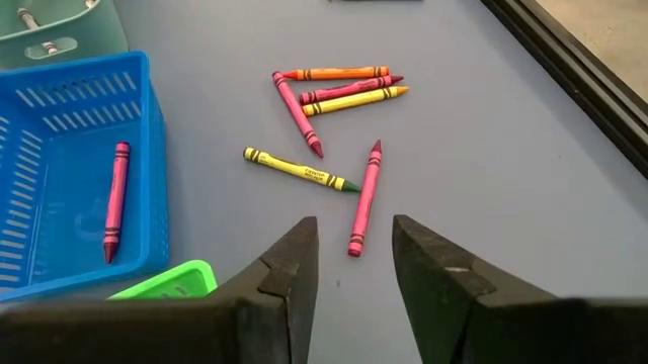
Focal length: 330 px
Cropping steadily from the left border, which object starts losing pixels first: the yellow crayon @ (x=257, y=156) or the pink crayon @ (x=356, y=243)?
The yellow crayon
Where should a robot be, right or left of the blue basket @ (x=79, y=105), to push it away from the side edge of the picture it's nearest?
Left
Someone behind the camera has a finger on the red crayon @ (x=119, y=168). Should I tell them to slide it right or left to reach the yellow crayon @ (x=257, y=156)?
Right
Want the blue basket @ (x=79, y=105) farther from the image centre? Push it from which side, left or right?
Right
Camera's view: is leftward or rightward the way to push the pink crayon @ (x=356, y=243) so it ends up touching the red crayon @ (x=119, y=168)?
Leftward
Which of the yellow crayon @ (x=257, y=156) or the pink crayon @ (x=356, y=243) leaves more empty space between itself and the top of the image?
The pink crayon
